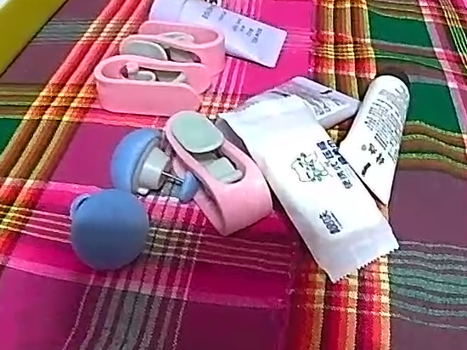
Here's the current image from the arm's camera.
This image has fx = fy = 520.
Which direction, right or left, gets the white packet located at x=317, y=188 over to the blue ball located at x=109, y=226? left
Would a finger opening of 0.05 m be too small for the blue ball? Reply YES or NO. NO
